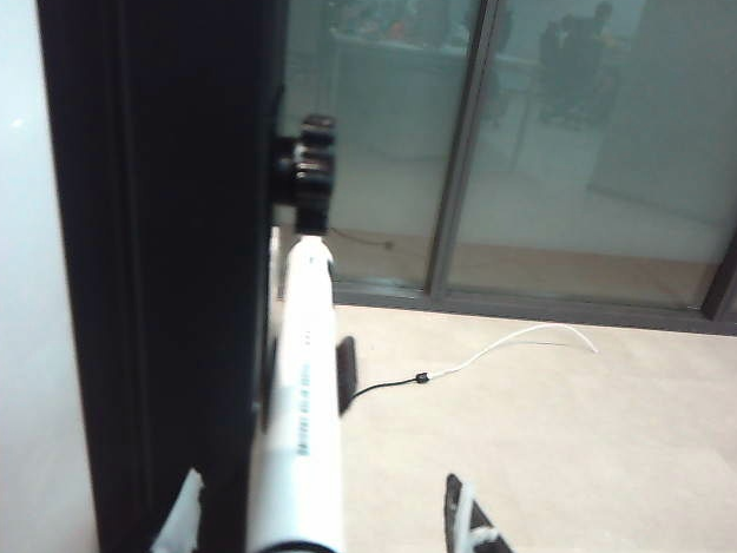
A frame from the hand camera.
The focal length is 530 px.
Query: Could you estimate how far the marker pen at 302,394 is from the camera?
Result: about 0.108 metres
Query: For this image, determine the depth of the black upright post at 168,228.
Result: about 0.088 metres
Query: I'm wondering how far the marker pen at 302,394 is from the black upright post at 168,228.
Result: about 0.042 metres
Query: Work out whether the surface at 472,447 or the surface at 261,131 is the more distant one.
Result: the surface at 472,447
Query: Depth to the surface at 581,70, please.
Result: about 1.411 metres
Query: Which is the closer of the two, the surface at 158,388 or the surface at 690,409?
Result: the surface at 158,388
